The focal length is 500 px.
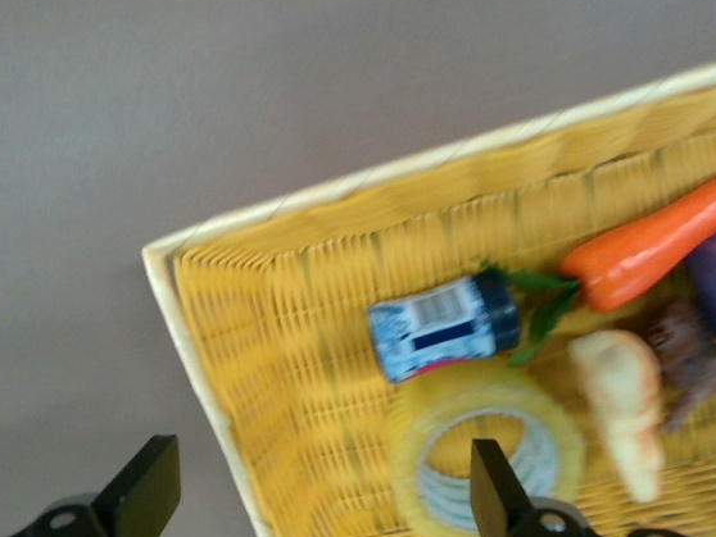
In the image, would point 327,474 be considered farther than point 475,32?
Yes

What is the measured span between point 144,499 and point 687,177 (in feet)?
1.04

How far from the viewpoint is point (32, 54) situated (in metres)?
0.28

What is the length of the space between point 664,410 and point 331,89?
11.02 inches

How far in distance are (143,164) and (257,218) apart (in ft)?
0.33

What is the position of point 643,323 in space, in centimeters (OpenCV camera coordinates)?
(17.6, 3.4, 30.2)

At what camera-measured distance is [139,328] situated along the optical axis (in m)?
0.32

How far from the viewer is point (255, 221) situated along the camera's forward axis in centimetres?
24.3

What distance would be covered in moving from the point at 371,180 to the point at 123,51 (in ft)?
0.55

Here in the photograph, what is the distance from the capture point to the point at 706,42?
0.28 meters

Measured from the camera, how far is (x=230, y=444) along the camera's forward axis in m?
0.27

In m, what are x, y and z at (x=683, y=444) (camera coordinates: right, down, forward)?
(0.217, 0.118, 0.326)

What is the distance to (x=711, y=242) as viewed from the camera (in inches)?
10.76

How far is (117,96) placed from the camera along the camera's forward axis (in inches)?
11.19

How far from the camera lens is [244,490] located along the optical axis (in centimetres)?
27.7

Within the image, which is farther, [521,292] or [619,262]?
[521,292]

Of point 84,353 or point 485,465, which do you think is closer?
point 485,465

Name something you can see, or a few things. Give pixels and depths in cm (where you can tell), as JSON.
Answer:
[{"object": "small dark bottle", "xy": [445, 327], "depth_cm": 26.5}, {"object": "orange carrot", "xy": [667, 235], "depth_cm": 26.6}, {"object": "tape", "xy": [426, 463]}]
